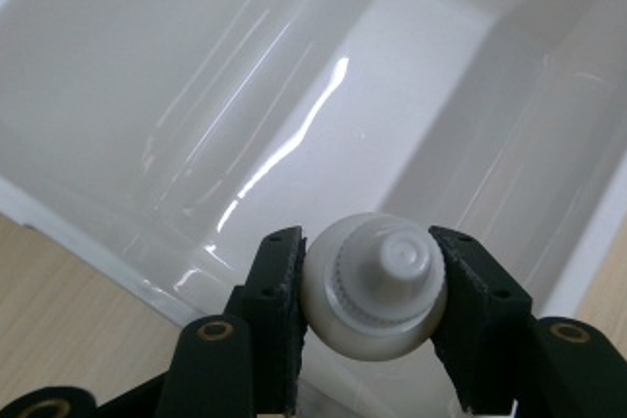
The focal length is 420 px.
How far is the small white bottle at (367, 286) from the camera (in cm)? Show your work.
Physical size ≈ 2.9 cm
Edge pixels: (304, 286), (444, 286)
Size in the image = 444 - 304 = 140 px
Distance from the camera = focal length × physical size / size in the image = 420 × 2.9 / 140 = 8.7 cm
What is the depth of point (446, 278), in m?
0.092
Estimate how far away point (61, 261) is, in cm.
23.3
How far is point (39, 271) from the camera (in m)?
0.231
